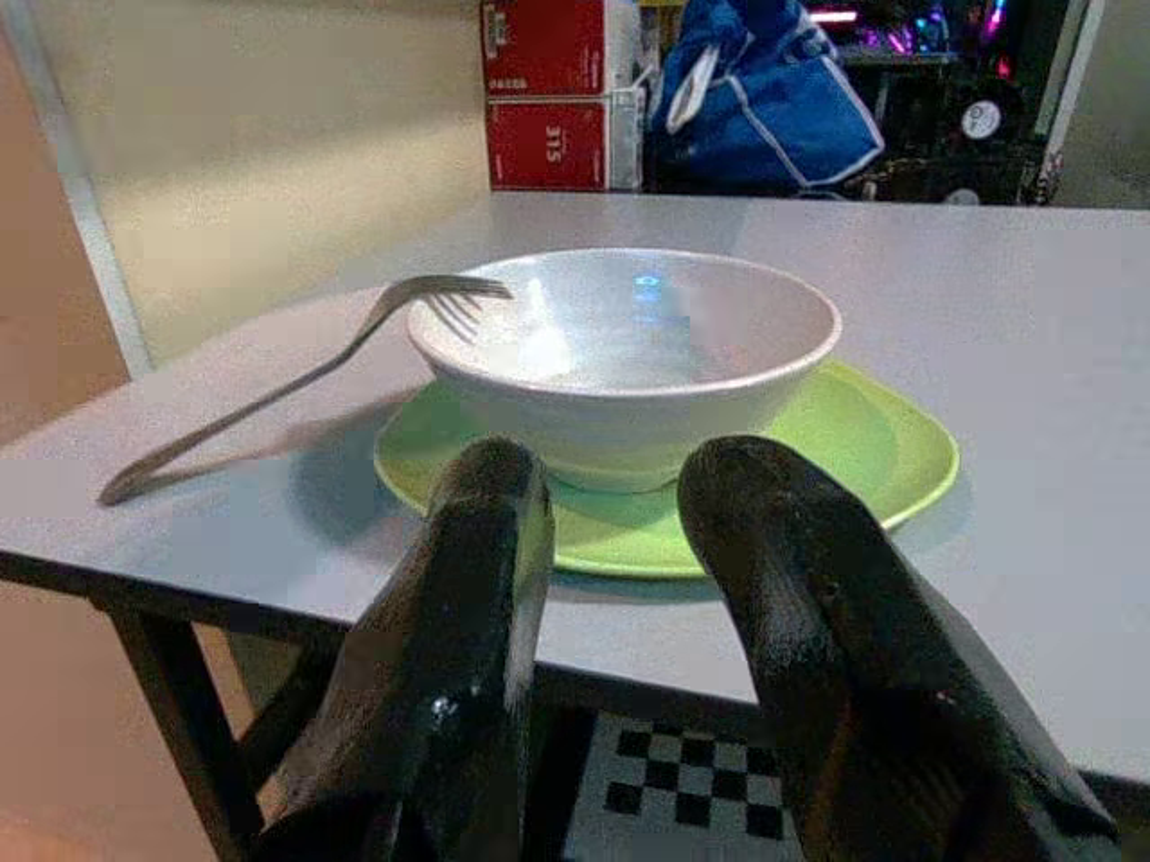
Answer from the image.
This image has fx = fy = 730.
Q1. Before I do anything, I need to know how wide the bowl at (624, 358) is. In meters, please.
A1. 0.12 m

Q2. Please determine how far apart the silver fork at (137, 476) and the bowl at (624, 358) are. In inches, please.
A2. 8 in

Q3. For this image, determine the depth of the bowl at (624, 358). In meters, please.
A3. 0.33 m

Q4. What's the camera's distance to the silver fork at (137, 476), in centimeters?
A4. 31 cm

